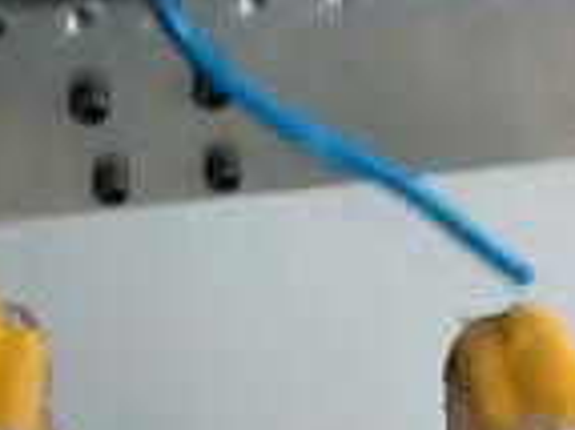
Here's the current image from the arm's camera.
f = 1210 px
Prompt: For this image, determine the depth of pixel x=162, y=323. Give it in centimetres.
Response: 36.6 cm

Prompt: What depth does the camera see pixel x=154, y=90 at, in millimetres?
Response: 285 mm

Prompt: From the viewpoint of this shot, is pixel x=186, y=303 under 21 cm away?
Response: no

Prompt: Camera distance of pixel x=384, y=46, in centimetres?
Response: 28.2 cm

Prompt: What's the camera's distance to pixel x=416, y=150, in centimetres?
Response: 30.9 cm

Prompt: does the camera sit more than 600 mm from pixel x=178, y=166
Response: no

